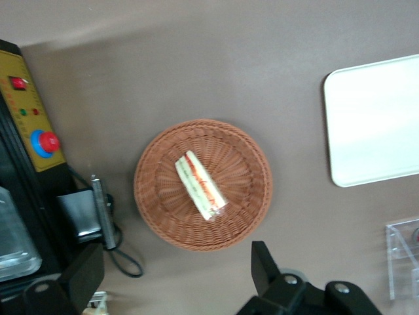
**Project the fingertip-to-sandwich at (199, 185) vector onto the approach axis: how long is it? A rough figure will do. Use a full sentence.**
The axial distance from the jaws to the sandwich at (199, 185) is 329 millimetres.

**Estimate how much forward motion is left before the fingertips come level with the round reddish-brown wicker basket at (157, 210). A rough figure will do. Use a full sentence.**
Depth-wise, along the approach, the round reddish-brown wicker basket at (157, 210) lies in front of the fingers by 398 millimetres.

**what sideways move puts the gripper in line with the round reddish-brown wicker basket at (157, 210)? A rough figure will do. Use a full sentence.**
For the fingers to line up with the round reddish-brown wicker basket at (157, 210), the hand should shift 108 millimetres left.

